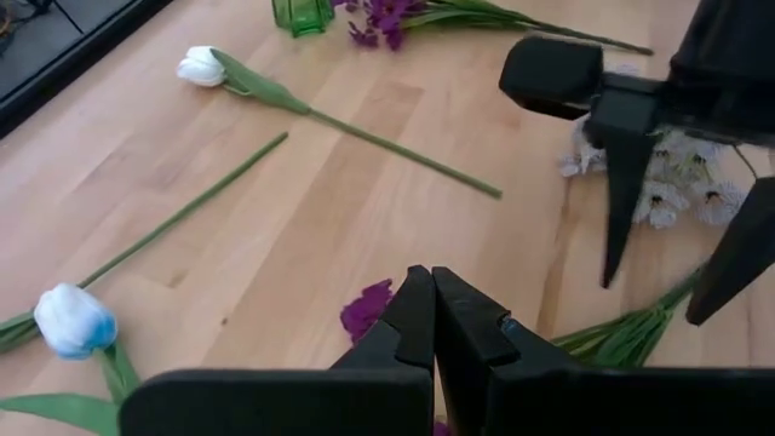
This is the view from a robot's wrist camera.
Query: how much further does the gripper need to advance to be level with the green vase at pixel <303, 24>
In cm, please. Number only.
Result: 36.9
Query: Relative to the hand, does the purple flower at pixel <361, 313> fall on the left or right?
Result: left
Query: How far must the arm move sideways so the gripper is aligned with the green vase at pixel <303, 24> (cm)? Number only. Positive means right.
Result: -10.6
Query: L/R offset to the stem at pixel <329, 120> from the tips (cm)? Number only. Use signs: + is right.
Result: -6.6
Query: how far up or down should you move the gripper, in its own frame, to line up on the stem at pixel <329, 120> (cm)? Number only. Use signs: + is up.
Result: 2.1
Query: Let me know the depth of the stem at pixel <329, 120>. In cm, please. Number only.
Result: 35.2
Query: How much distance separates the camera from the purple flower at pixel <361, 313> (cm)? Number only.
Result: 25.1
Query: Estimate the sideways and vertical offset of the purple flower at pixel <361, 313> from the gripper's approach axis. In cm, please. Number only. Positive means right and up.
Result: -2.9, -8.5
